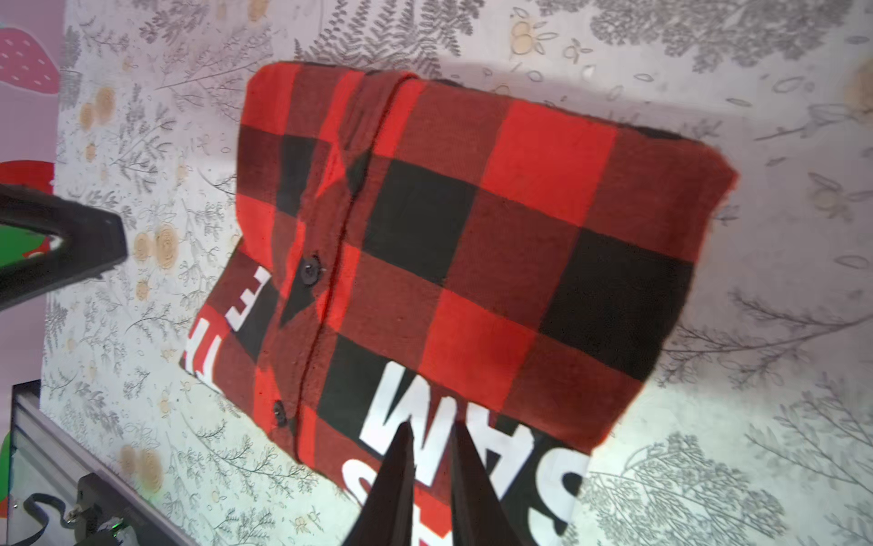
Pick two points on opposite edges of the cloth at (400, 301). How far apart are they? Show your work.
True span ~ 23.4 cm
Endpoints: (229, 260), (654, 363)
Span in the image = sqrt((654 - 229)**2 + (363 - 260)**2) = 437 px
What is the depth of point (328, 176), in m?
0.156
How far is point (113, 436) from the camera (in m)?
0.322
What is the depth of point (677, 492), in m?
0.135
